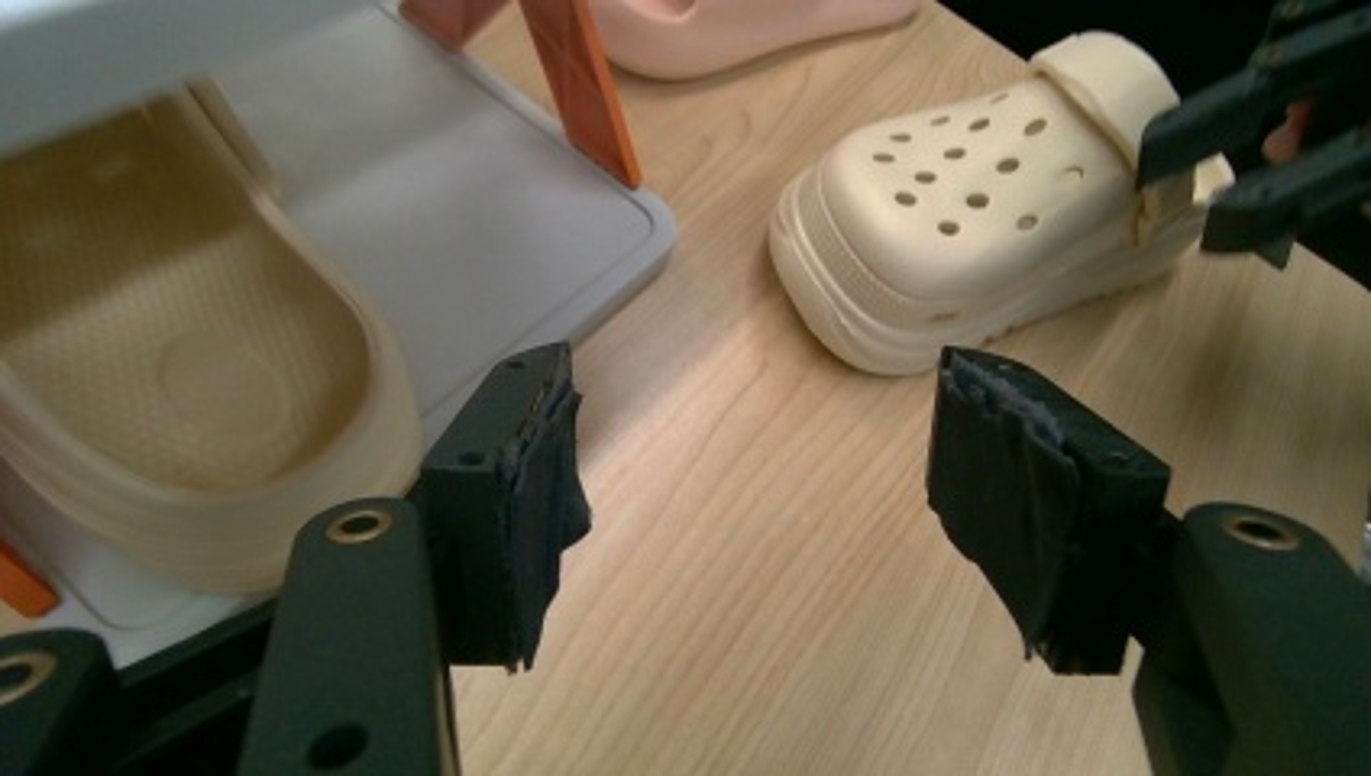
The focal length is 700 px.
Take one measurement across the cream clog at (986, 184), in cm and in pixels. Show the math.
Actual span ≈ 10.4 cm
Endpoints: (951, 104), (1044, 314)
Apparent span = √((1044 - 951)² + (314 - 104)²) = 230 px
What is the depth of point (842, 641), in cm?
23.5
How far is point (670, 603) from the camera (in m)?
0.228
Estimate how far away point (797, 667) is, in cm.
22.8
